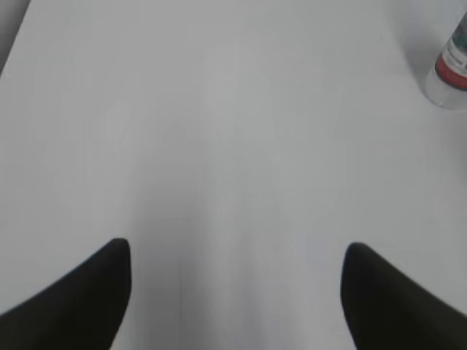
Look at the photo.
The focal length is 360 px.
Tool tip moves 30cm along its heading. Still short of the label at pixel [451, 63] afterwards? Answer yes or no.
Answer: no
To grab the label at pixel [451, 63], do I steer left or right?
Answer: right
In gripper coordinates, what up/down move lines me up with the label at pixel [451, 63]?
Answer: 4.5cm up
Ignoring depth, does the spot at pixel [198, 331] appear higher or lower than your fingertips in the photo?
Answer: lower
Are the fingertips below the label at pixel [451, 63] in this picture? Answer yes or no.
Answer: yes
